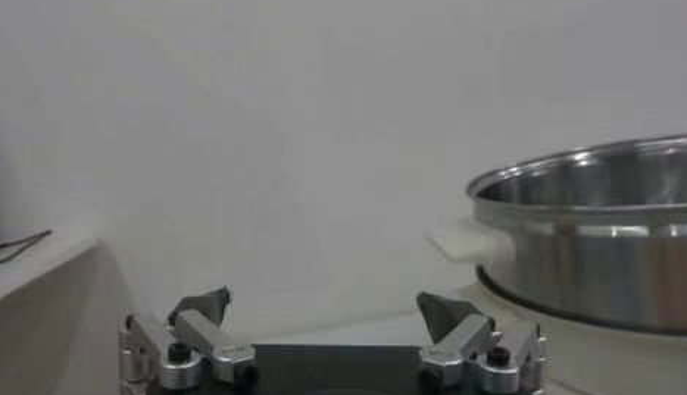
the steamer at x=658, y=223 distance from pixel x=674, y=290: 4.1 centimeters
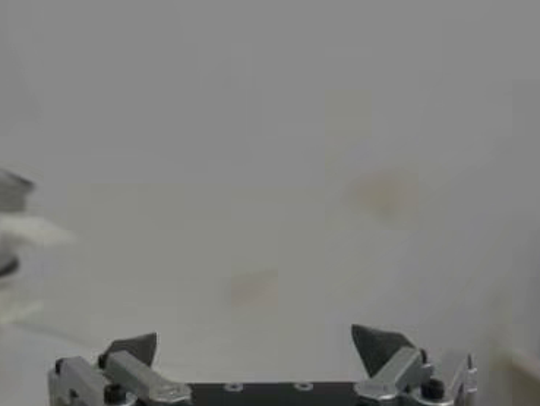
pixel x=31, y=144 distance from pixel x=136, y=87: 17.3 centimeters
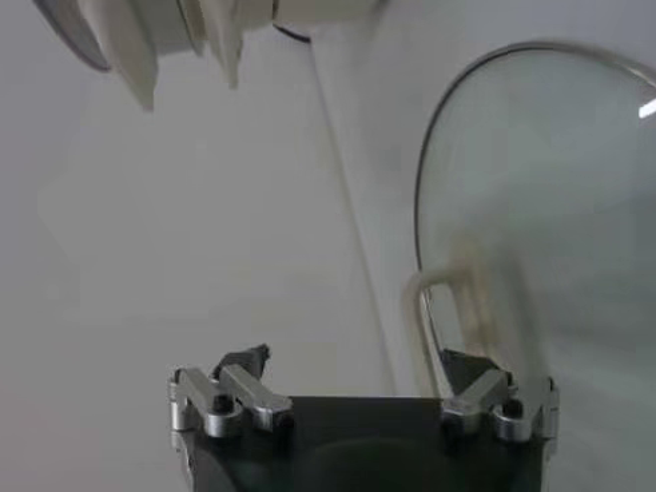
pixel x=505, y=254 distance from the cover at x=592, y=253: 6.8 centimeters
